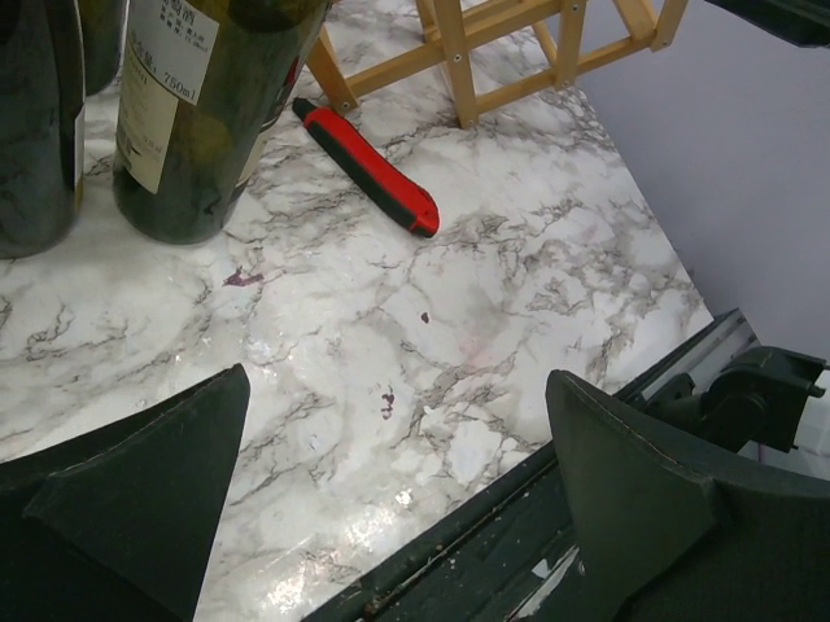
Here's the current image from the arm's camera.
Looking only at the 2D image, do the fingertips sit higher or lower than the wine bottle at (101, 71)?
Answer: lower
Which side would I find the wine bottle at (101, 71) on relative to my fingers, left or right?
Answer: left
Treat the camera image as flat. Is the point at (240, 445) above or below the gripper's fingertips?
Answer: below
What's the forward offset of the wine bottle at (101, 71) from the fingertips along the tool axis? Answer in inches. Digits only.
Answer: 9.9
